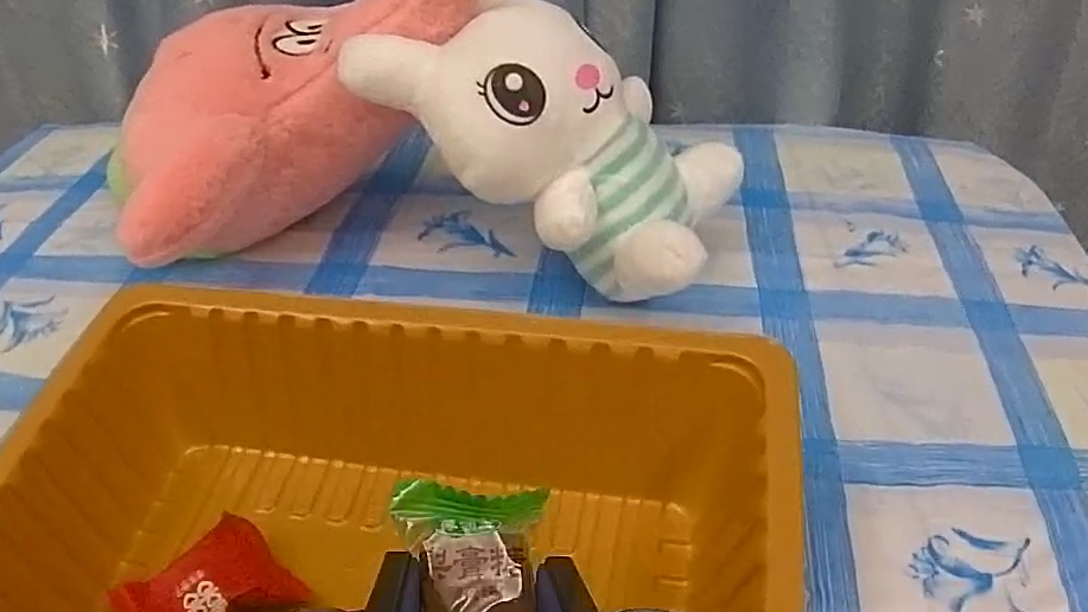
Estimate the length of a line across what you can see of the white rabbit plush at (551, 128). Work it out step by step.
True span ≈ 15.1 cm
Edge pixels: (445, 43), (706, 254)
Apparent span = √((706 - 445)² + (254 - 43)²) = 336 px
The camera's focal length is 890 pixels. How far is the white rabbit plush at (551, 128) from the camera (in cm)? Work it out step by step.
Depth = focal length × true span / apparent span = 890 × 15.1 / 336 = 40.0 cm
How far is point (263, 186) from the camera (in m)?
0.435
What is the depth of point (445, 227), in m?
0.504
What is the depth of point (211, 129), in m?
0.417
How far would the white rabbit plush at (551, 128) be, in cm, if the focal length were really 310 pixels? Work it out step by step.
Depth = focal length × true span / apparent span = 310 × 15.1 / 336 = 13.9 cm
